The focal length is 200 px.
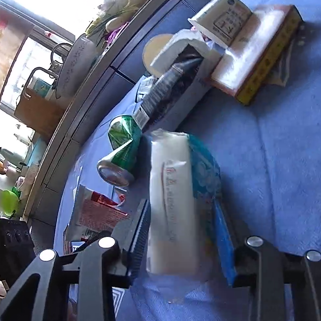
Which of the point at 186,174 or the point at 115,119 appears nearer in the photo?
the point at 186,174

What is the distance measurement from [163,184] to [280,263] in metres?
0.082

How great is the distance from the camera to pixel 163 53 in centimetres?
22.6

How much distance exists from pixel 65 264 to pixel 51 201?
121.0cm

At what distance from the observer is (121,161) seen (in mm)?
269

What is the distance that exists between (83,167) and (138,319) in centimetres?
49.4

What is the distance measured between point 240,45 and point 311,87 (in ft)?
0.293

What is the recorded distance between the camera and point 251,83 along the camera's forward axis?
0.534ft

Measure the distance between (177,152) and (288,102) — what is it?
0.107 m

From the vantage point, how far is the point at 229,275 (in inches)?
2.83

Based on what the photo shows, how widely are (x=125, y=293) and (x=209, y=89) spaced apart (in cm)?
28.7

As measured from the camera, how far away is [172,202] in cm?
11.9

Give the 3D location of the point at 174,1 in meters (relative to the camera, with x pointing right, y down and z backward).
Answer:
(0.037, -0.606, -0.590)

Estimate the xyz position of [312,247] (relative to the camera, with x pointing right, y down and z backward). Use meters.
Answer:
(0.094, 0.057, -0.090)

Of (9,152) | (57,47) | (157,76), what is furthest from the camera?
(9,152)

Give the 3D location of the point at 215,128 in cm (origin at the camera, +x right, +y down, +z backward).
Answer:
(5.8, -3.4, -20.6)

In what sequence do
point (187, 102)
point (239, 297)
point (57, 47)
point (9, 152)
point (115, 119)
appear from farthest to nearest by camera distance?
point (9, 152) → point (57, 47) → point (115, 119) → point (187, 102) → point (239, 297)

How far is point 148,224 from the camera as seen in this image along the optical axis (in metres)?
0.112

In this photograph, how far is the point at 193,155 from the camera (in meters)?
0.130

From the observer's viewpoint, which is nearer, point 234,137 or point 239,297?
point 239,297

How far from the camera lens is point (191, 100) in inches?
9.01

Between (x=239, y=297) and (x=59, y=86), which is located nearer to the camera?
(x=239, y=297)

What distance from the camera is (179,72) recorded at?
214 millimetres
